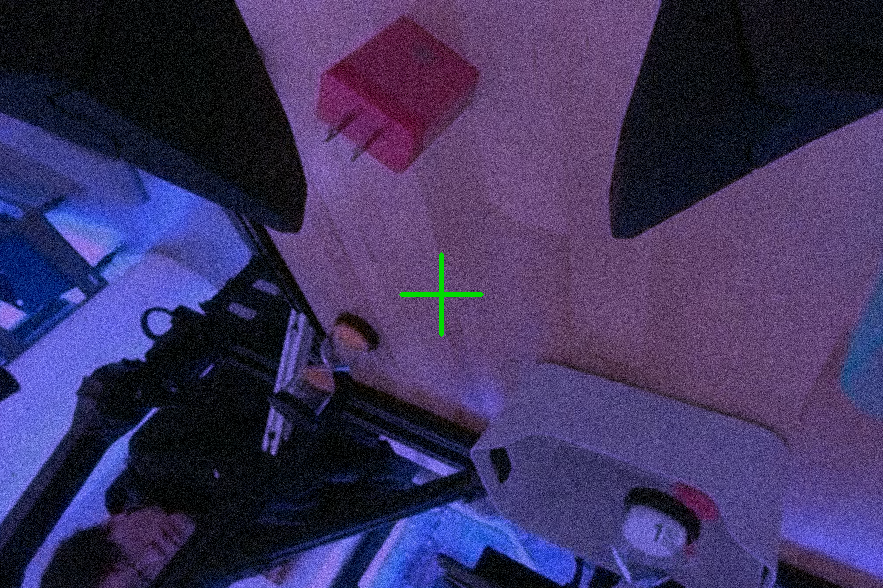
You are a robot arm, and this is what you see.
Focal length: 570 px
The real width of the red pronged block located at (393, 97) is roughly 6.2 cm.
